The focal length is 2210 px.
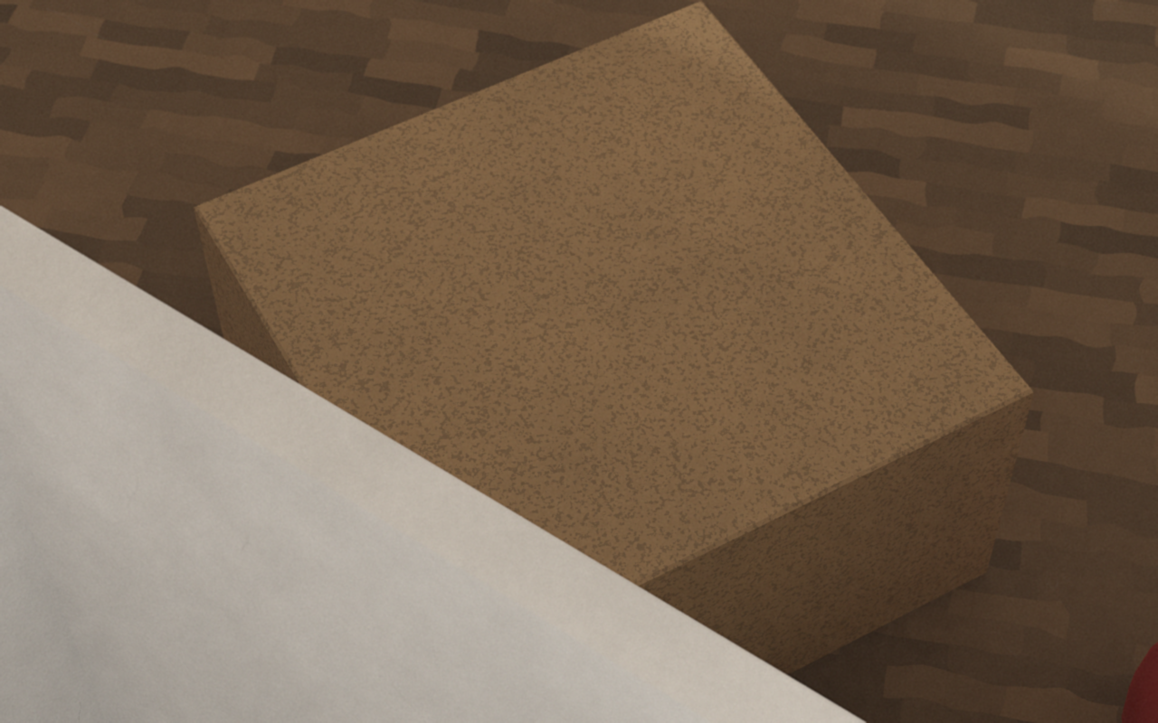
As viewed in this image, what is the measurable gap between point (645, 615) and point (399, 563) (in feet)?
0.129

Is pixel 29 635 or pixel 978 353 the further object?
pixel 978 353

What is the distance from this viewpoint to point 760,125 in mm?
547

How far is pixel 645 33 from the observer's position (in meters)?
0.566

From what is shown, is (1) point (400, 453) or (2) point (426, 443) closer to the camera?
(1) point (400, 453)

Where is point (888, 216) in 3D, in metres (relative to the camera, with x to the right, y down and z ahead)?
(0.089, -0.042, 0.633)

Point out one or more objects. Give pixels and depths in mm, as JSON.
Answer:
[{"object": "box", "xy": [645, 335], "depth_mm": 508}]

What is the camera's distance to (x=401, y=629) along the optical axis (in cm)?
33.6

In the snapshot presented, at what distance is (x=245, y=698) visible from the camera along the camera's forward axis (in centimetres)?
40.5

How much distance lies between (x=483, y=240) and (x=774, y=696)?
0.248m

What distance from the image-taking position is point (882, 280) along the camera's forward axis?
51.7 cm

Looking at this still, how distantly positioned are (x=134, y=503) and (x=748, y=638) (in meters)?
0.191

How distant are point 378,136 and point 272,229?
0.125 feet

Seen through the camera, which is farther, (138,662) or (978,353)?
(978,353)

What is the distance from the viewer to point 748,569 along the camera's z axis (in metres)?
0.490

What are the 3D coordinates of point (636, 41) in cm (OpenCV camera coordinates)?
(1.5, -8.2, 56.5)

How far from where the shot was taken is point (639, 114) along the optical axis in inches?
21.63

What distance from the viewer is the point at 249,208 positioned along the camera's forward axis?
53.2cm
